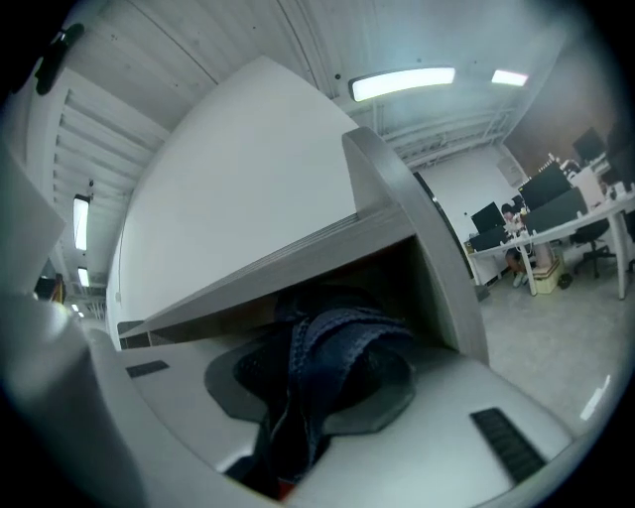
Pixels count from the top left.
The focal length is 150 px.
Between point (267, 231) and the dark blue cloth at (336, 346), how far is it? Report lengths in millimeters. Approximately 203 mm.
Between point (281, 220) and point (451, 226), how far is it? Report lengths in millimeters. Approximately 3273 mm.
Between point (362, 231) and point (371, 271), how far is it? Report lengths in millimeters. Approximately 133 mm.
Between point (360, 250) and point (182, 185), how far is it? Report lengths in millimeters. Approximately 637 mm.
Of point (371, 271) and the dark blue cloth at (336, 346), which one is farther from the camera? Point (371, 271).
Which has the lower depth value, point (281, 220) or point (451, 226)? Point (281, 220).
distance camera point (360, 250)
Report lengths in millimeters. Approximately 47 mm.
